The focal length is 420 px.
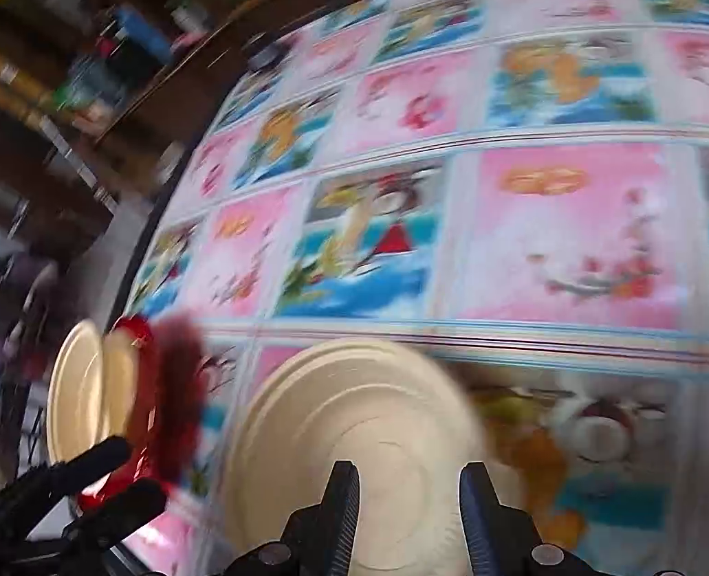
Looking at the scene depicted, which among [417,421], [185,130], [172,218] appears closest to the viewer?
[417,421]

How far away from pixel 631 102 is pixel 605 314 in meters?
0.168

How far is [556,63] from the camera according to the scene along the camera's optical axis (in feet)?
0.928

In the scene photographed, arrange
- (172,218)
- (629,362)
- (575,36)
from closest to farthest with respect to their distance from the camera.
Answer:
1. (629,362)
2. (575,36)
3. (172,218)

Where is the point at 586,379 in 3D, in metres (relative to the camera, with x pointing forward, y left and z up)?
(0.177, -0.111, -0.041)

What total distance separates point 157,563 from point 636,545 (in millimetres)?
362

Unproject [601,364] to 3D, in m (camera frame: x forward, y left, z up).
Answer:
(0.176, -0.118, -0.033)

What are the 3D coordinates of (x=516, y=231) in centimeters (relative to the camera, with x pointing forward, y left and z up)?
(23.5, -9.4, 3.5)

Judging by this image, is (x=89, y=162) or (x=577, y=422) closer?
(x=577, y=422)

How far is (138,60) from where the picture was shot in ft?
4.774

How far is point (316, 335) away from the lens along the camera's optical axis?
28.6 cm

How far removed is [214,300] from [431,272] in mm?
216

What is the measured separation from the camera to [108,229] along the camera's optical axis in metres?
3.387

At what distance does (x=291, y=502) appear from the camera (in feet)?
0.708

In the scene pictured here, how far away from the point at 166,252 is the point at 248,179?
0.146m

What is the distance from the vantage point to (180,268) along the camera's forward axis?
17.79 inches

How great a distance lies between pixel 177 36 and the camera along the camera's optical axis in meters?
1.364

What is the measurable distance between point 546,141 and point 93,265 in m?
3.908

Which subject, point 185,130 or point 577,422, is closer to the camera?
point 577,422

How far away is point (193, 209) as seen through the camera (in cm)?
50.3

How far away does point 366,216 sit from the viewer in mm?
311

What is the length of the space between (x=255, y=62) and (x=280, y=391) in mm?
567
